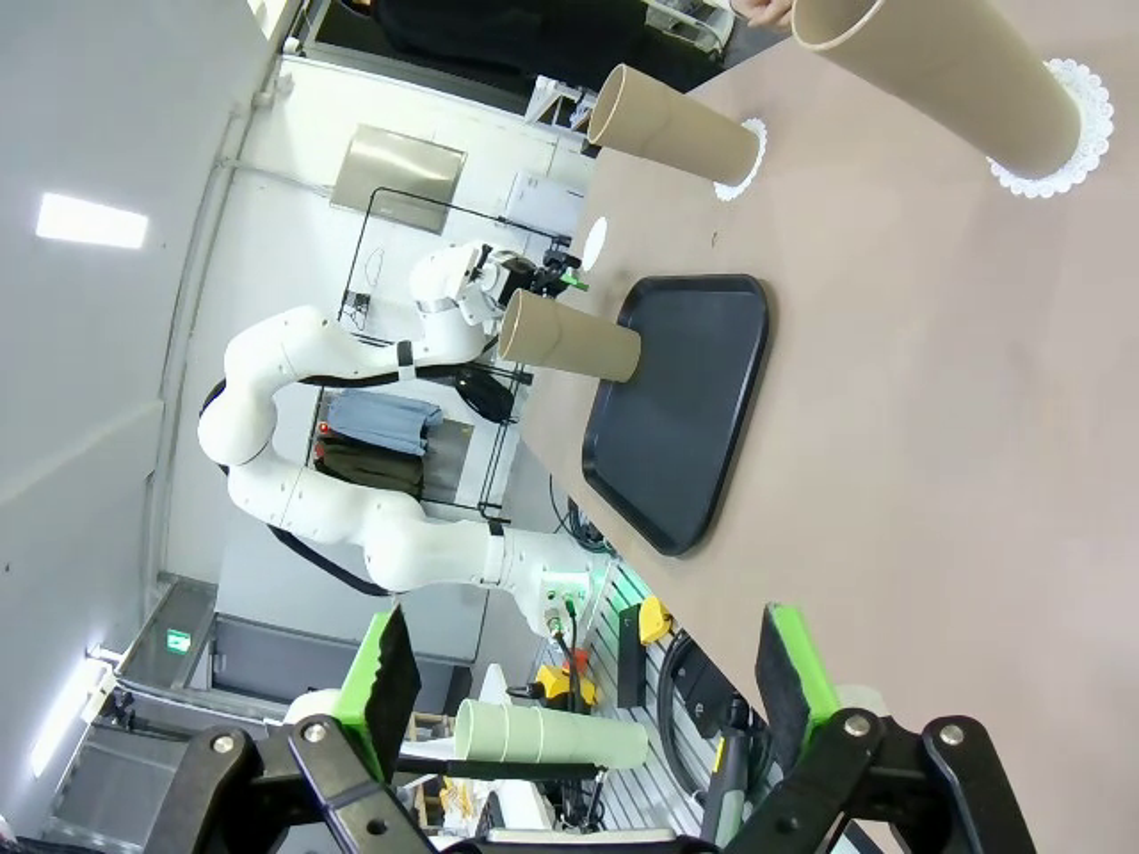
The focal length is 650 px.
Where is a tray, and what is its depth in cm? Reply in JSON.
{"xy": [686, 402], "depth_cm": 62.7}
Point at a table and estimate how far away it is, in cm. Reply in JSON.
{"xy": [924, 410], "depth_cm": 34.6}
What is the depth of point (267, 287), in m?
3.977
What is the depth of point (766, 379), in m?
0.511
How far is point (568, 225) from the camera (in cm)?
419.7
